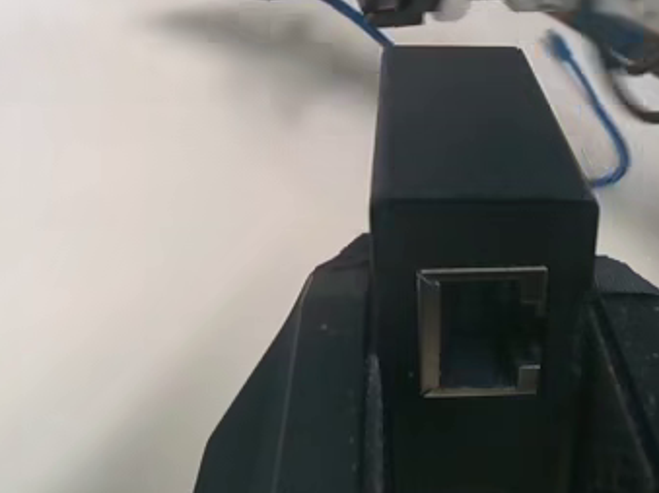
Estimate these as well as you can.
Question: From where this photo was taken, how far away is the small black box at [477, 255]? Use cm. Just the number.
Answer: 6.9

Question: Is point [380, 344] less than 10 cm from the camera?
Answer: yep

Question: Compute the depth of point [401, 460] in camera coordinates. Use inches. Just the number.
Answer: 3.1

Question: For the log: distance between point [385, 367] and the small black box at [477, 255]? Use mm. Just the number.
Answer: 14

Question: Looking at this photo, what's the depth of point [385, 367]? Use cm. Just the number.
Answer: 7.5

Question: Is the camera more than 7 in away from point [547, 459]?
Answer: nope

